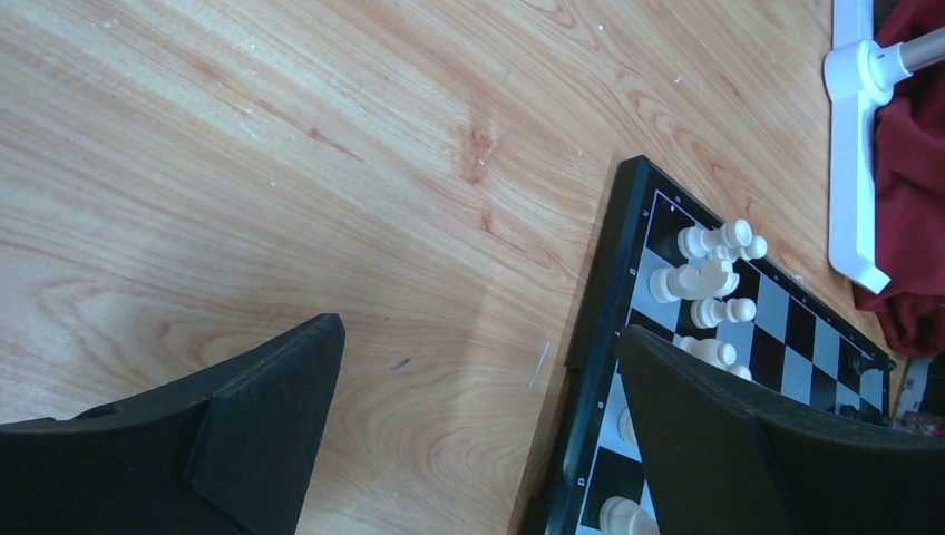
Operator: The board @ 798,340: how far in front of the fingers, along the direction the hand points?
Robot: Roughly 77 millimetres
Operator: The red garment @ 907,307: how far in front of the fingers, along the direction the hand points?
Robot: Roughly 139 millimetres
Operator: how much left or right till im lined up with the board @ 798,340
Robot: Right: 193 millimetres
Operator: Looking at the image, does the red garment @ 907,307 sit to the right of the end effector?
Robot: Yes
